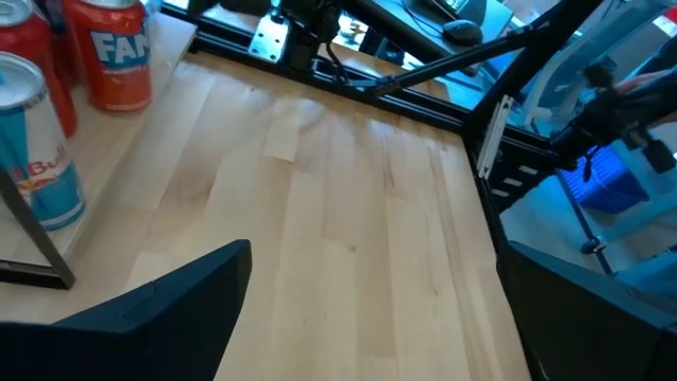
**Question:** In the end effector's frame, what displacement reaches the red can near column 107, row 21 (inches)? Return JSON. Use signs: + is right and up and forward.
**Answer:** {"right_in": -8.3, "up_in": 3.7, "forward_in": 8.9}

